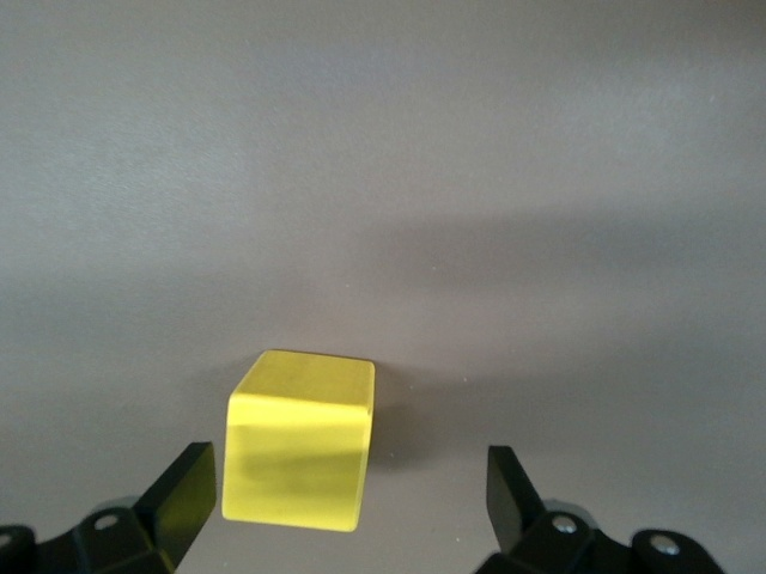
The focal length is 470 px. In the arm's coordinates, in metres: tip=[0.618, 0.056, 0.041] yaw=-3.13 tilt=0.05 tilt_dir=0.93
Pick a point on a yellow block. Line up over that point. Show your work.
Yellow block: at (299, 423)
Spot straight below the gripper: (355, 457)
Gap right in the image ≈ -0.019 m
Gap up in the image ≈ 0.014 m
Image right, in the arm's axes = (cos(yaw), sin(yaw)) = (cos(-3.13), sin(-3.13)) = (-1.000, -0.012)
Image up, in the arm's axes = (-sin(yaw), cos(yaw)) = (0.012, -1.000)
Move = gap right × image right + gap up × image up = -0.019 × (-1.000, -0.012) + 0.014 × (0.012, -1.000) = (0.019, -0.014) m
Goal = tip + move = (0.618, 0.056) + (0.019, -0.014) = (0.637, 0.042) m
Distance to move = √(0.019² + (-0.014)²) = 0.024 m
Already lined up (within 0.02 m)? 0.024 ≥ 0.02, so no
